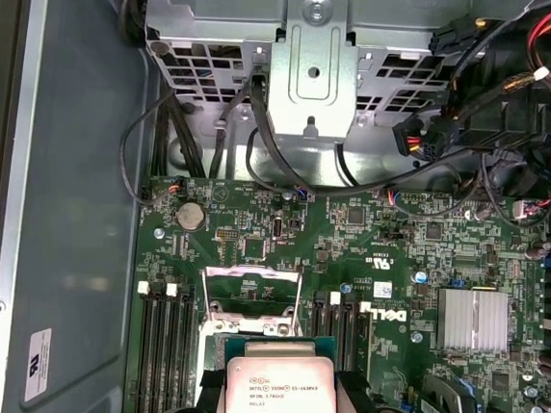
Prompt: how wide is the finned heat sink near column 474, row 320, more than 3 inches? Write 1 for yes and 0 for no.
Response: 0

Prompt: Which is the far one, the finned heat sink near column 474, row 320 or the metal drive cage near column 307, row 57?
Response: the finned heat sink

